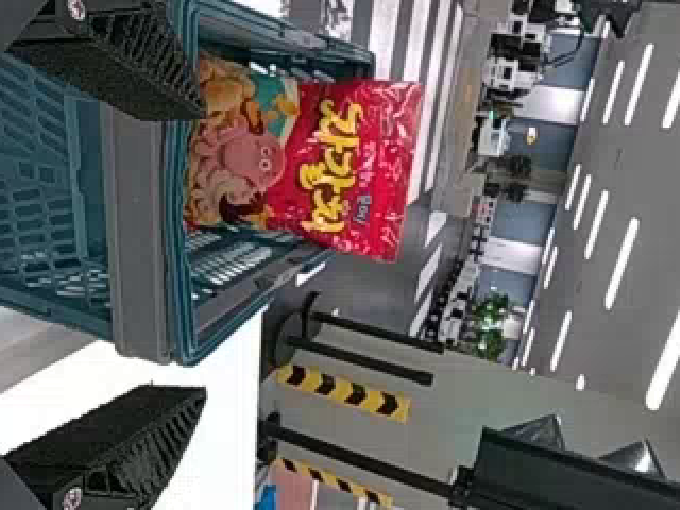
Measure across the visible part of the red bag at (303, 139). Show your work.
Physical size ≈ 13.8 cm
Edge pixels: (292, 229), (311, 84)
Size in pixels = sqrt((311 - 292)^2 + (229 - 84)^2) = 146 px
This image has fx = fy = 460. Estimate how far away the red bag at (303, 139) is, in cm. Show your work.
Distance from the camera = focal length * physical size / size in pixels = 460 * 13.8 / 146 = 43.5 cm
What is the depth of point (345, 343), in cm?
323.3
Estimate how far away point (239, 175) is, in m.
0.415
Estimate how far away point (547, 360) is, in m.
9.565
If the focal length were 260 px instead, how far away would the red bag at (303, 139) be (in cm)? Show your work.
Distance from the camera = focal length * physical size / size in pixels = 260 * 13.8 / 146 = 24.6 cm
